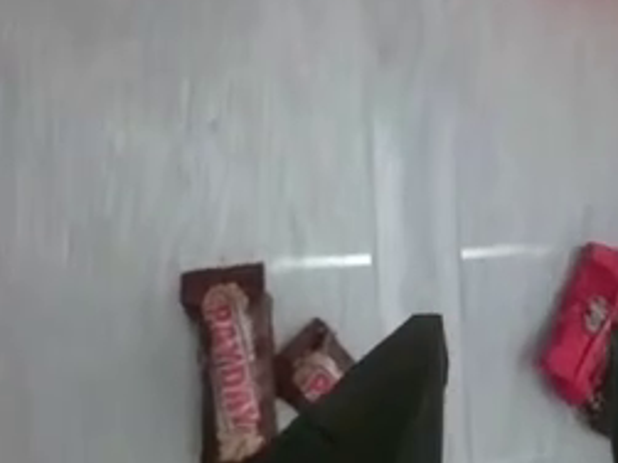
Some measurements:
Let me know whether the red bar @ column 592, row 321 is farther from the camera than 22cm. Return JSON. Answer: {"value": true}
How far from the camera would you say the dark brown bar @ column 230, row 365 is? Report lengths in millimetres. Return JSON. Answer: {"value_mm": 358}
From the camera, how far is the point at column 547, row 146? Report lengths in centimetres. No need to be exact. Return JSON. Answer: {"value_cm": 41}
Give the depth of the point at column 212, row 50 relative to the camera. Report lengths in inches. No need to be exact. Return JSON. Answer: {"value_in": 16}
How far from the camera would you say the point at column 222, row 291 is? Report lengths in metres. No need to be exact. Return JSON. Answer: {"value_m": 0.37}
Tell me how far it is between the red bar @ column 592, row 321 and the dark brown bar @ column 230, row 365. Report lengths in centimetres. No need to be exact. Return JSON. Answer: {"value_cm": 17}
